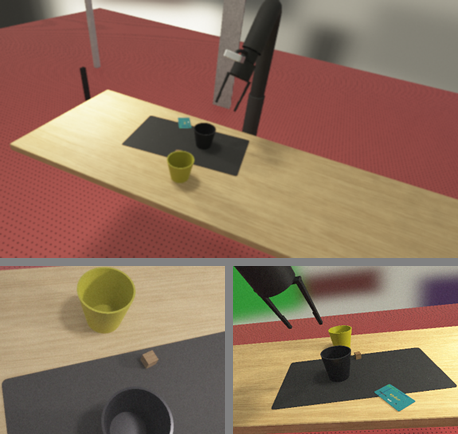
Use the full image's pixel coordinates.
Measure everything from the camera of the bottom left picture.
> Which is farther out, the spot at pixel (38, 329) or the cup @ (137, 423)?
The spot at pixel (38, 329)
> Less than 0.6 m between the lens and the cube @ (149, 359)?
Yes
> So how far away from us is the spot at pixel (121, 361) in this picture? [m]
0.402 m
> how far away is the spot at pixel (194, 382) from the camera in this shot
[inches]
15.6 in
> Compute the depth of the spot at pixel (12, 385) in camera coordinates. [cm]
36.6 cm
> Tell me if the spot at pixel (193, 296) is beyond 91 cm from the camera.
No
